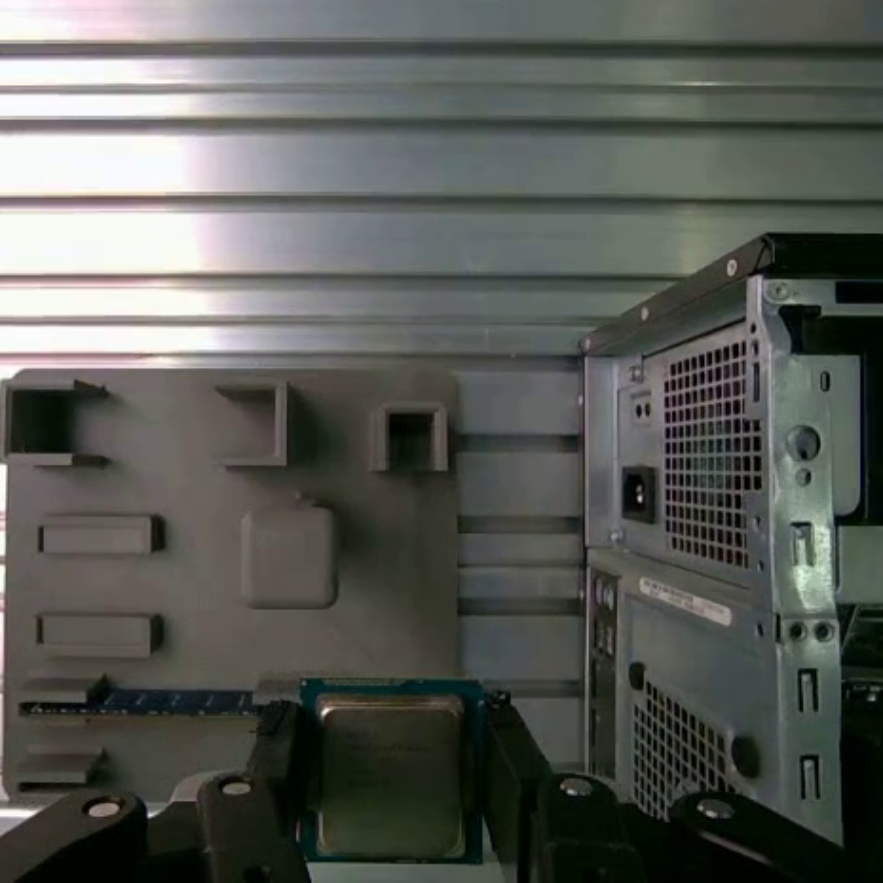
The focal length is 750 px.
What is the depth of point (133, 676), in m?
0.36
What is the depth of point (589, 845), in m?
0.09
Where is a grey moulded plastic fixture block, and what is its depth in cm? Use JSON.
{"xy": [409, 432], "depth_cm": 35.3}
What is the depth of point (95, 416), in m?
0.37
